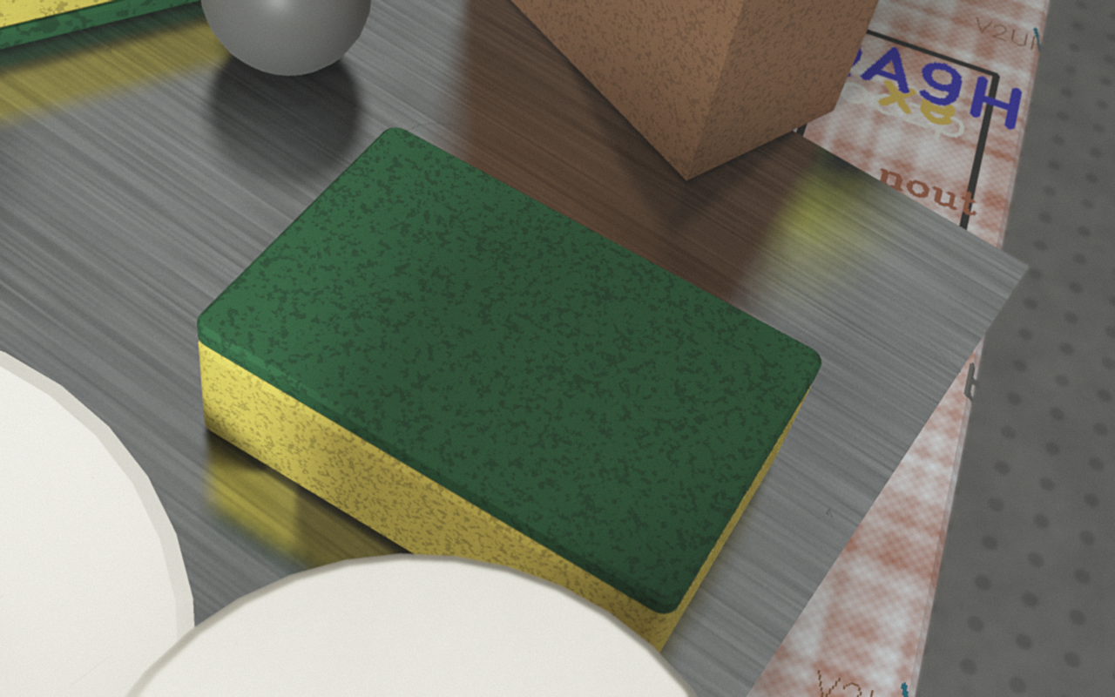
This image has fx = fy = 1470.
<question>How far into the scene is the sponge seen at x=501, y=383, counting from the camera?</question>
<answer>11.4 in</answer>
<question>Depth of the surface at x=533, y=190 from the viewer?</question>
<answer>14.7 in</answer>
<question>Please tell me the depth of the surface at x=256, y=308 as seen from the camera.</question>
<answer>11.5 in</answer>
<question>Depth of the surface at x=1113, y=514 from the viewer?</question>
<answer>53.1 in</answer>
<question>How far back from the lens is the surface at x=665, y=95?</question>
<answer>14.7 in</answer>
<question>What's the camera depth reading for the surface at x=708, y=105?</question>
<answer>14.2 in</answer>
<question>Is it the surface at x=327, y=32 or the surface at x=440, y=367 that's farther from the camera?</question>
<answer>The surface at x=327, y=32</answer>
